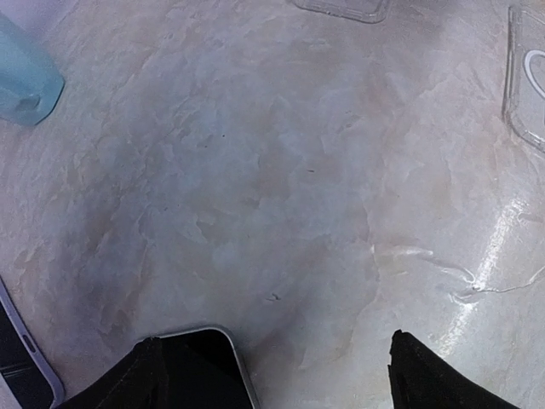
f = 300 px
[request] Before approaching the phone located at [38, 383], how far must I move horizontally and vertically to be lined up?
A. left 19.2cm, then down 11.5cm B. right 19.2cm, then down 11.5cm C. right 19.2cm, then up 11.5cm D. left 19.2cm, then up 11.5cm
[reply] A
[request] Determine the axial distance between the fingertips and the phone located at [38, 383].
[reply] 1.9cm
